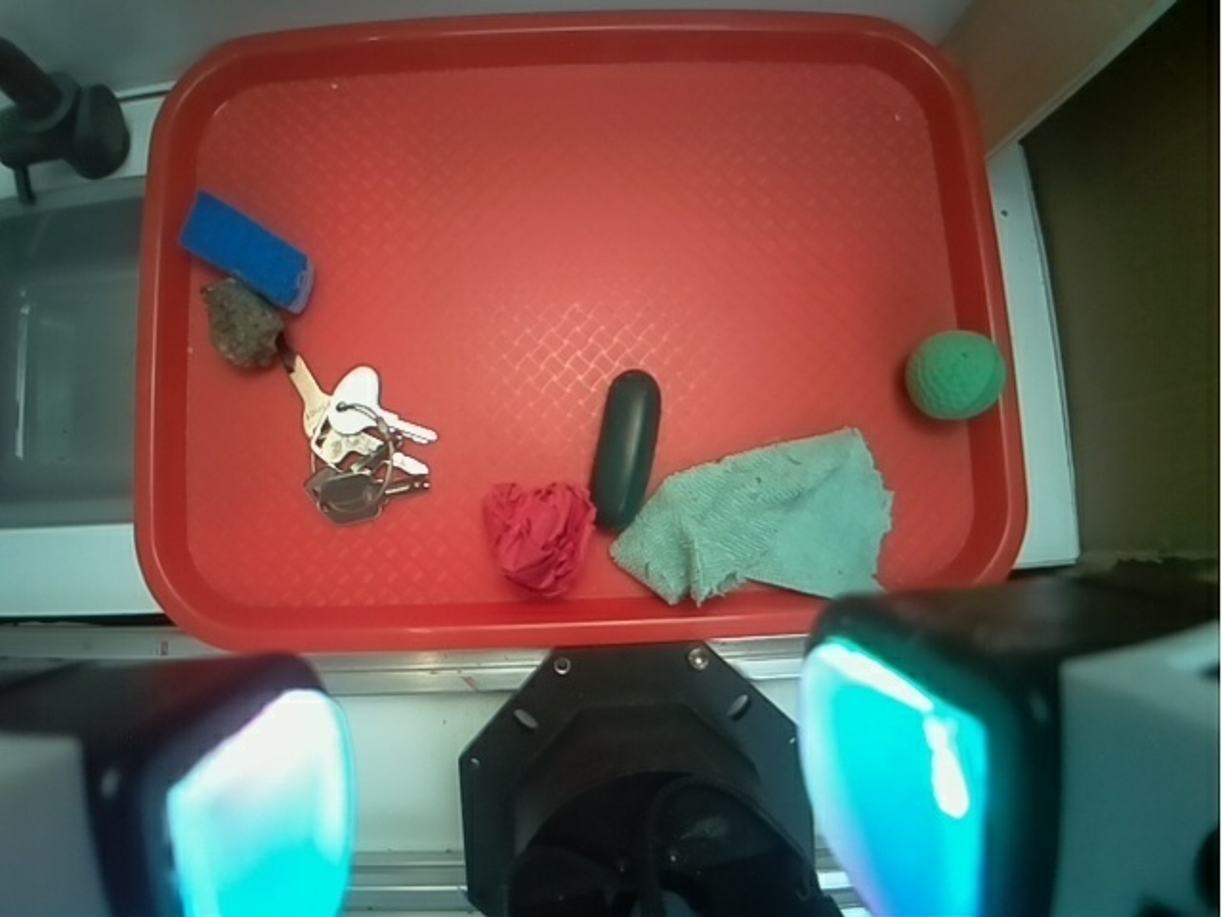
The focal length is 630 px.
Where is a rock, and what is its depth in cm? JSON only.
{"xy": [245, 321], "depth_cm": 26.9}
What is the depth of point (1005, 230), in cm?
30.6
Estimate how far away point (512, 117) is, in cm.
30.4
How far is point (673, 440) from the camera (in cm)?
29.1
